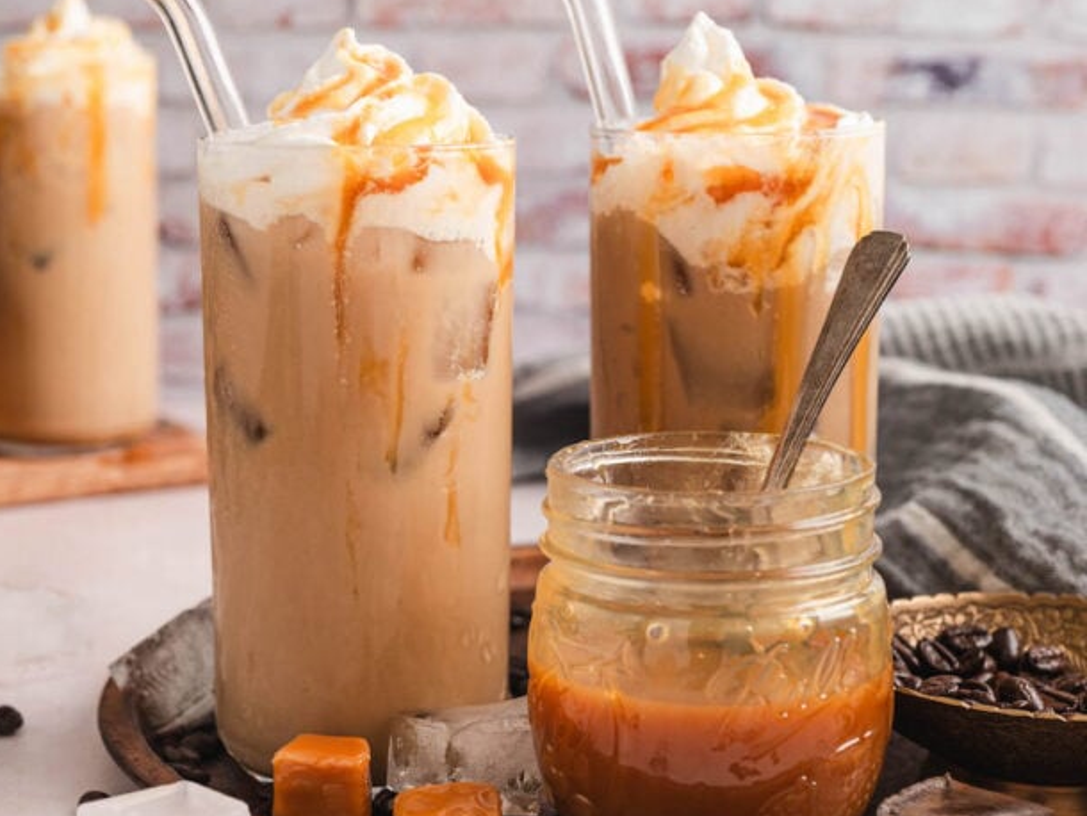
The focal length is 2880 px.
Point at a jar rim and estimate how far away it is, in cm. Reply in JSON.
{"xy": [708, 449], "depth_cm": 64.1}
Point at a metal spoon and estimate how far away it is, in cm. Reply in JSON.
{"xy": [838, 341], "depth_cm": 63.3}
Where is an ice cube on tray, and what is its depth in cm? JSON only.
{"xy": [469, 752], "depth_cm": 63.4}
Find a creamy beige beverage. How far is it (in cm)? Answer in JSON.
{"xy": [355, 405], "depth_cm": 63.4}
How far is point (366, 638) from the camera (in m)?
0.65
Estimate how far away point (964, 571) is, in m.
0.76
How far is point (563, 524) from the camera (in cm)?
60.9
